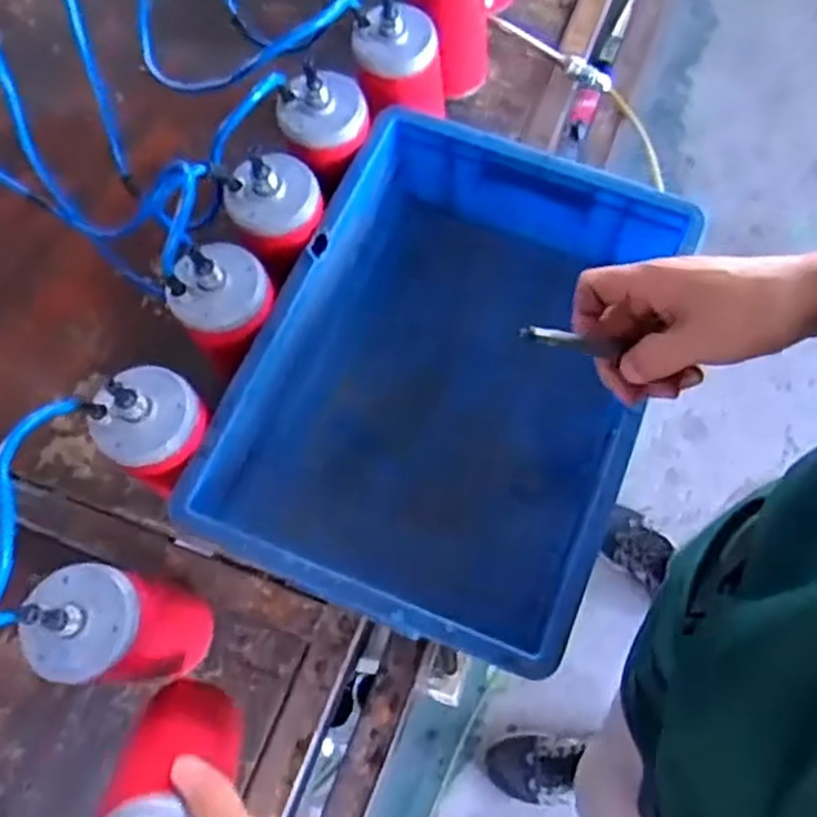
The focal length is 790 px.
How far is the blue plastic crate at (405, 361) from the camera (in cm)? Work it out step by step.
Opposite edges: (516, 142), (354, 612)
Real size ~ 41.5 cm
Size in the image = sqrt((516 - 354)**2 + (612 - 142)**2) = 497 px
Depth = focal length * real size / size in the image = 790 * 41.5 / 497 = 66.0 cm
